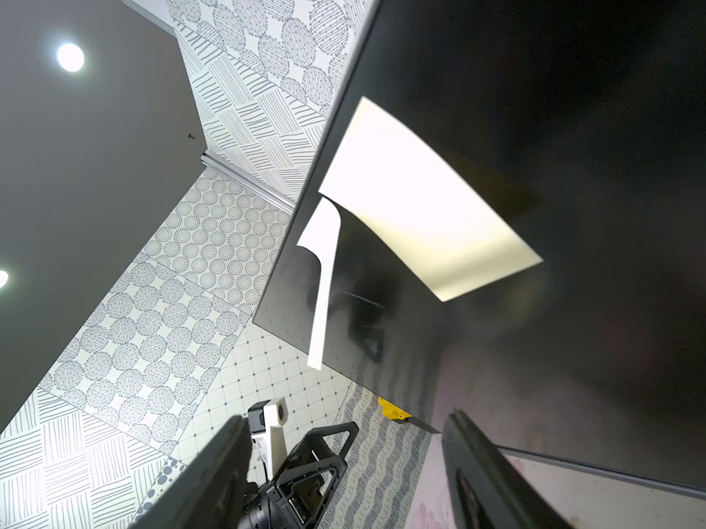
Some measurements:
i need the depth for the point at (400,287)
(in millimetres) 178
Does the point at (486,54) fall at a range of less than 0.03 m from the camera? no
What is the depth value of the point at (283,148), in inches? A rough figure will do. 28
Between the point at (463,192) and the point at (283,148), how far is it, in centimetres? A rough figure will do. 70
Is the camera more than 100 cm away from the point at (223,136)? no
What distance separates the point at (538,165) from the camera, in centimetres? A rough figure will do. 9
